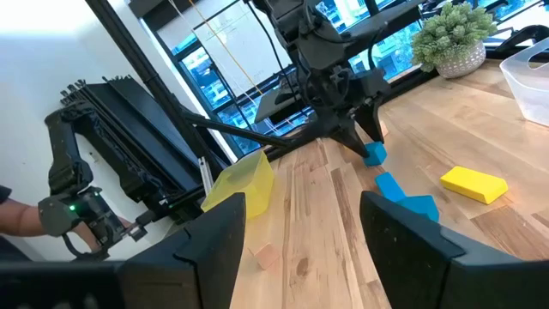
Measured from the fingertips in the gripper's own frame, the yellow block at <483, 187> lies 20.8 centimetres right, 8.1 centimetres down and 17.1 centimetres forward.
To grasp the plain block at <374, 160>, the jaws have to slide right.
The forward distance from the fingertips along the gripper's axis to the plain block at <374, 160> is 34.4 centimetres.
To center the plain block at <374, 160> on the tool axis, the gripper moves 14.9 centimetres right and 11.7 centimetres down.
